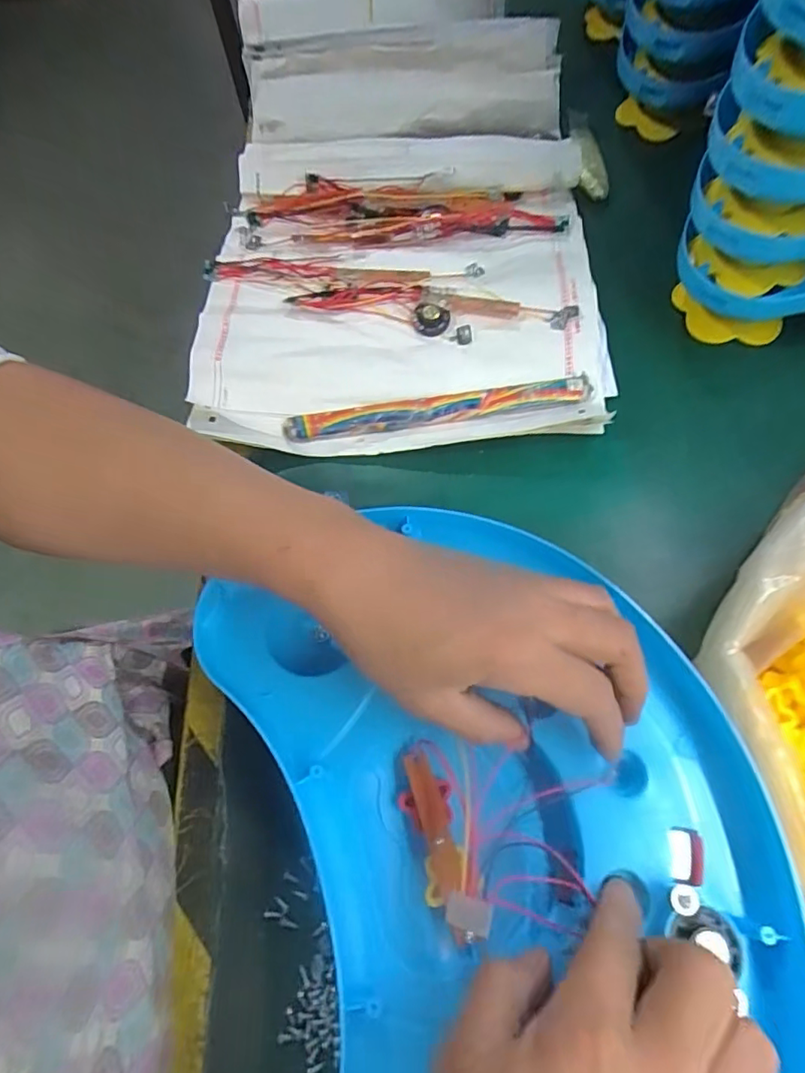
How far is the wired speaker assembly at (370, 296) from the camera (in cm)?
42.4
